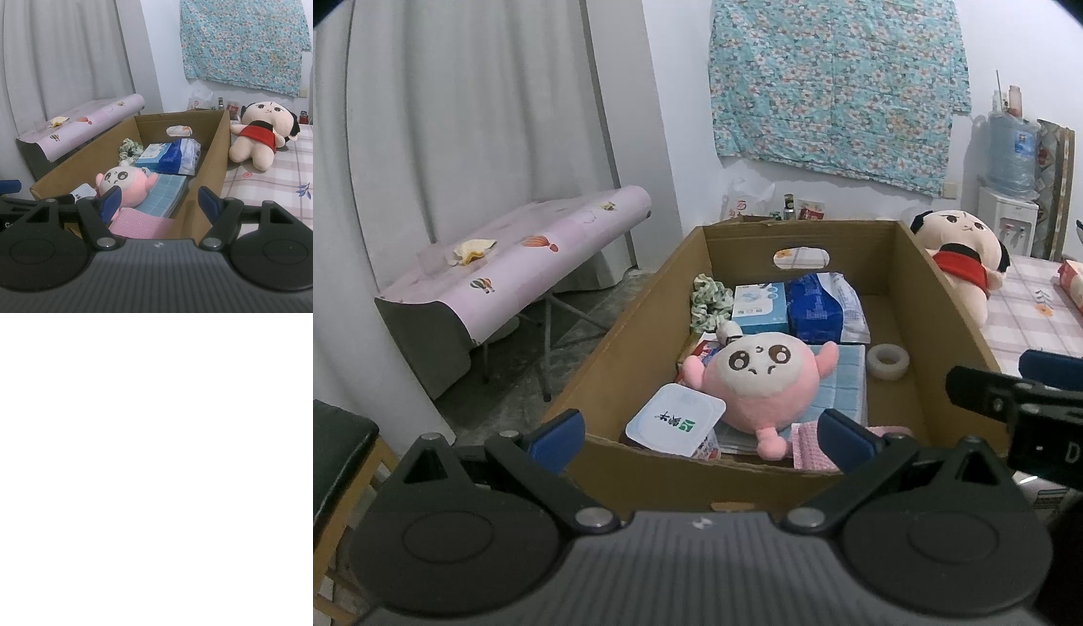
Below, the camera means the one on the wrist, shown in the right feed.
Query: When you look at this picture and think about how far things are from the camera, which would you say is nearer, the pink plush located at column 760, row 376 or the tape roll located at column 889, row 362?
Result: the pink plush
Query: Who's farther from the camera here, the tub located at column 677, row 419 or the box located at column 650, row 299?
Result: the box
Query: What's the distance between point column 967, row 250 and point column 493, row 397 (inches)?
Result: 53.5 inches
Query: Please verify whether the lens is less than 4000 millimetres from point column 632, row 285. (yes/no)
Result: yes
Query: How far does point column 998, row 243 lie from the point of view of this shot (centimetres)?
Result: 37.6 centimetres
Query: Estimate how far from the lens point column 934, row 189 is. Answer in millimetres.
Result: 1443 millimetres
